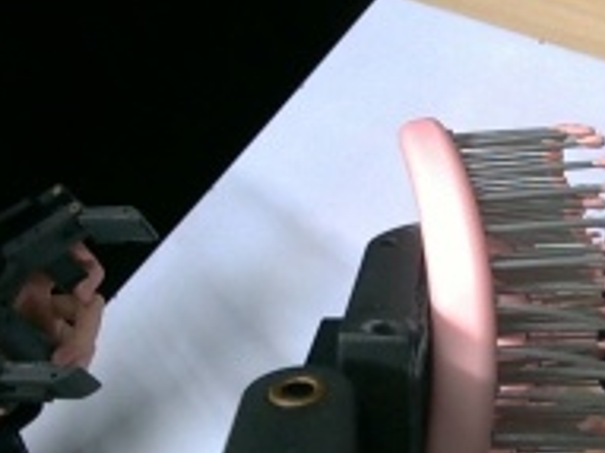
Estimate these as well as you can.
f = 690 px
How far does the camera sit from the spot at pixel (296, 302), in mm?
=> 518 millimetres
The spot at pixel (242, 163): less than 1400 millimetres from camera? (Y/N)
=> Y
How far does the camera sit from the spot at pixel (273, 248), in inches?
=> 22 inches
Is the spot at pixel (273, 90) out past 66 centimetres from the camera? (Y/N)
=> Y
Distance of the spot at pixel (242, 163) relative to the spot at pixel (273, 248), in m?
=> 0.11 metres
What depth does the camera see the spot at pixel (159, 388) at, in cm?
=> 56 centimetres
